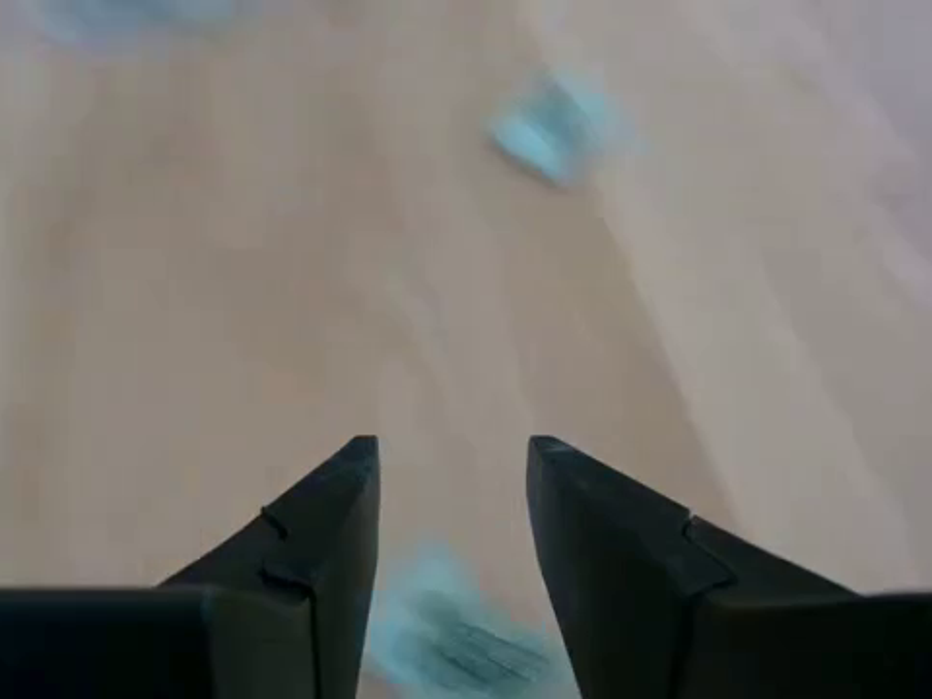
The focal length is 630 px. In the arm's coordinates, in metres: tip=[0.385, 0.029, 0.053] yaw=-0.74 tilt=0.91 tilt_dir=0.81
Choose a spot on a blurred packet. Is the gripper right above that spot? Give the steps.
Blurred packet: pixel (447, 633)
Spot straight below the gripper: (428, 552)
Gap right in the picture ≈ 0.004 m
Gap up in the picture ≈ -0.019 m
Picture right, in the arm's axes = (cos(yaw), sin(yaw)) = (cos(-0.74), sin(-0.74)) = (0.738, -0.674)
Picture up, in the arm's axes = (-sin(yaw), cos(yaw)) = (0.674, 0.738)
Move = gap right × picture right + gap up × picture up = 0.004 × (0.738, -0.674) + (-0.019) × (0.674, 0.738) = (-0.010, -0.017) m
New position = tip + move = (0.385, 0.029) + (-0.010, -0.017) = (0.375, 0.012) m
Distance to move = √((-0.010)² + (-0.017)²) = 0.01972 m
Lined up (within 0.02 m)? 0.01972 < 0.02, so yes
